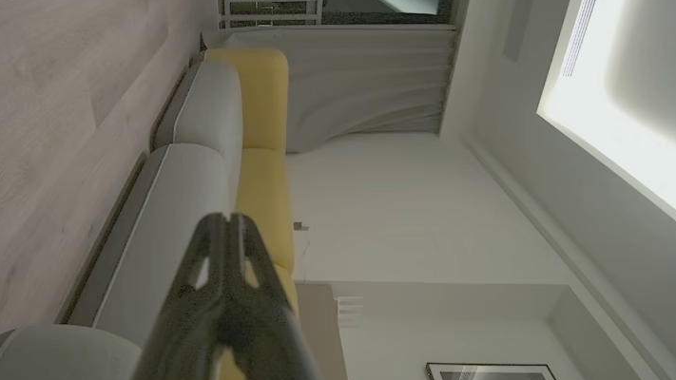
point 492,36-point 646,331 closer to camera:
Point 646,331
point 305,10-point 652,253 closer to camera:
Point 652,253
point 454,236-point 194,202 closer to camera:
Point 194,202
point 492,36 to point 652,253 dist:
2.05 m
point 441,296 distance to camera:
2.77 m
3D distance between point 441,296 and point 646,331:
1.00 m
